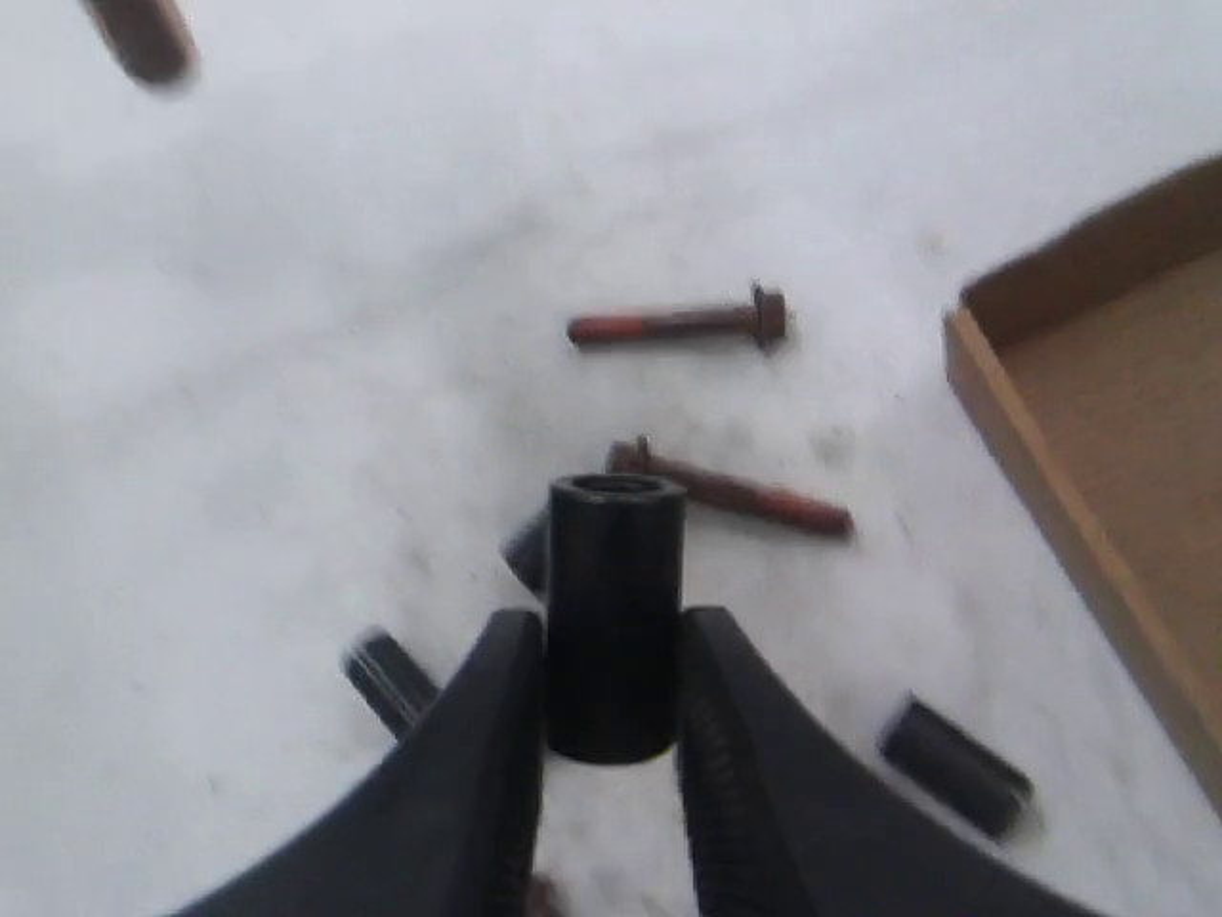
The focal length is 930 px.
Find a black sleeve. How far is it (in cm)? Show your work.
Position in the image: (617, 614)
Endpoints: (605, 765), (618, 477)
Apparent size = √((618 - 605)² + (765 - 477)²) = 288 px
Actual size ≈ 3.6 cm
Distance from the camera = focal length × actual size / apparent size = 930 × 3.6 / 288 = 11.6 cm
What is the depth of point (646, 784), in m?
0.257
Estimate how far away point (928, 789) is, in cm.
24.3
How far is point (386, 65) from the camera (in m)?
0.349
